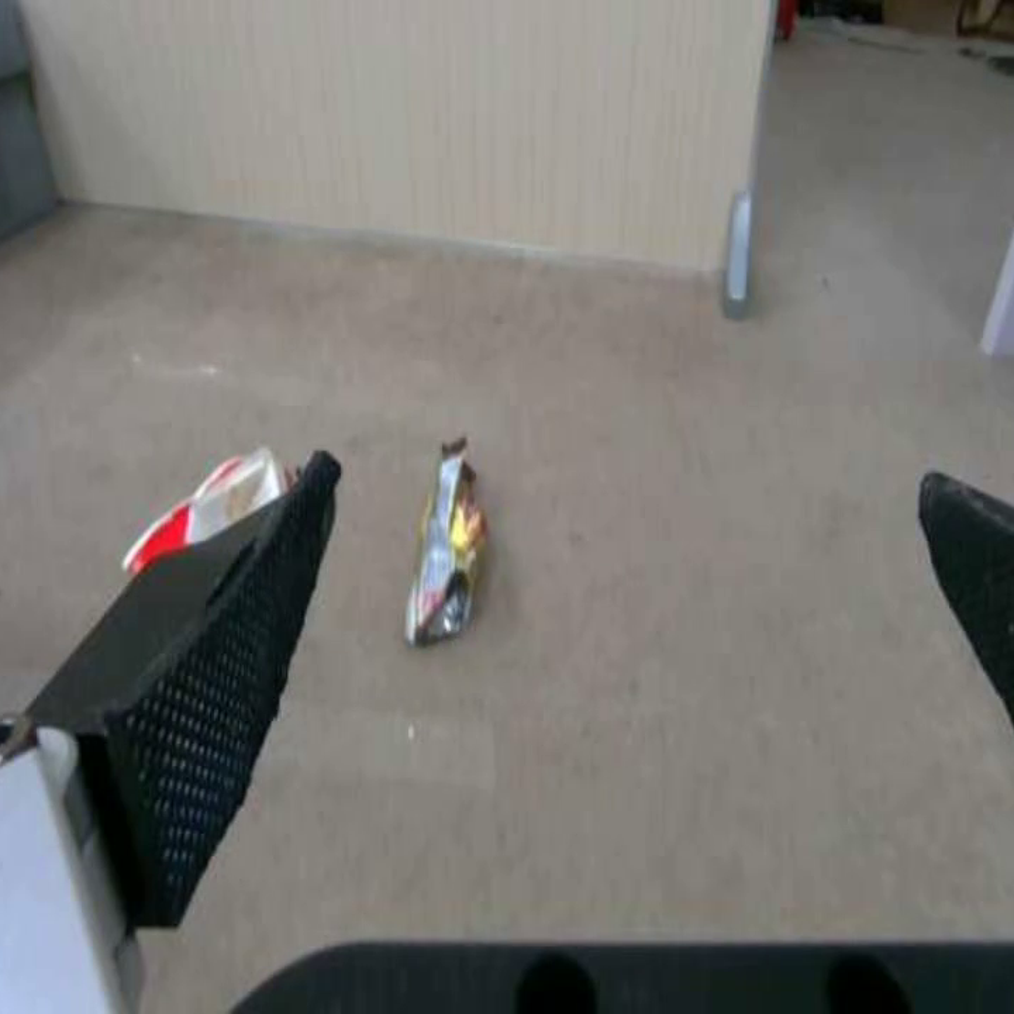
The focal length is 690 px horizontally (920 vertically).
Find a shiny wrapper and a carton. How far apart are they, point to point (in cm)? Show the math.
Shiny wrapper: pixel (449, 548), depth: about 67.0 cm
Carton: pixel (204, 506), depth: about 64.0 cm
Gap across the image: about 22.5 cm
Depth gap = 67.0 - 64.0 = 3.0 cm
Total distance = sqrt(gap across the image^2 + depth gap^2) = sqrt(22.5^2 + 3.0^2) = 22.7 cm
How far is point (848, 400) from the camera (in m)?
0.947
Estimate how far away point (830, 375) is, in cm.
99.5
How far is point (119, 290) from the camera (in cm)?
105.3
